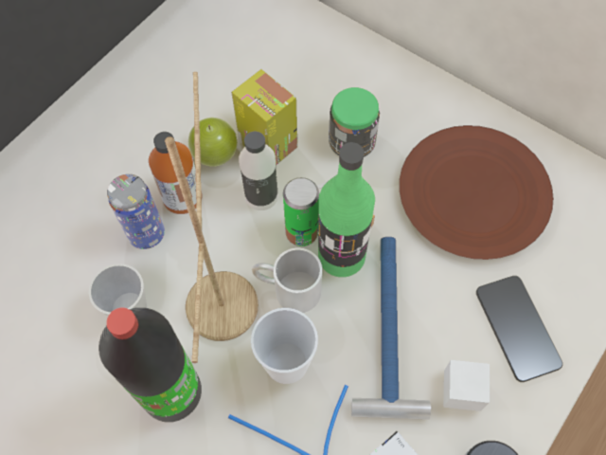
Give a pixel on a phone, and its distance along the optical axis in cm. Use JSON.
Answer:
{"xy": [519, 329], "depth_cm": 106.9}

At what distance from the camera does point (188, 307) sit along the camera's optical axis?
108.3 centimetres

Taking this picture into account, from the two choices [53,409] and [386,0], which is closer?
[53,409]

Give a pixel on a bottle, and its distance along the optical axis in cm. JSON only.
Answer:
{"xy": [150, 363], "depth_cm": 80.6}

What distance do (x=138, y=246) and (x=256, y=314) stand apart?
218 millimetres

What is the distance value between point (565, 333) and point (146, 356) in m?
0.633

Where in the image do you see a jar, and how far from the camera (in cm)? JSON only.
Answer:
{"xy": [135, 210], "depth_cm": 103.1}

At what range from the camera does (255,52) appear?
1.318 m

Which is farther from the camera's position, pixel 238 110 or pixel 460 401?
pixel 238 110

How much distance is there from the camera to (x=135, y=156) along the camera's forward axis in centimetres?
122.0

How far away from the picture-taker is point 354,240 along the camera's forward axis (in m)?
1.002

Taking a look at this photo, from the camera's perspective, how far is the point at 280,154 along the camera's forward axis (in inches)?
47.04

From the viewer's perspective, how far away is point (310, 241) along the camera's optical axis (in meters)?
1.128

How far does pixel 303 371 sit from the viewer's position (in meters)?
0.987

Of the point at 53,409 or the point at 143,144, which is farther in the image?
the point at 143,144

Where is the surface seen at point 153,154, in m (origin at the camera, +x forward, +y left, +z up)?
(1.058, 0.220, 0.108)

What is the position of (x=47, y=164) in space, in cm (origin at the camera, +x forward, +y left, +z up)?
(121.5, 43.1, 10.6)

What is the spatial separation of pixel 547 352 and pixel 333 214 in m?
0.392

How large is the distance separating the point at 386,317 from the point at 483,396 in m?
0.178

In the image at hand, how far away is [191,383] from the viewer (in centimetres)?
95.9
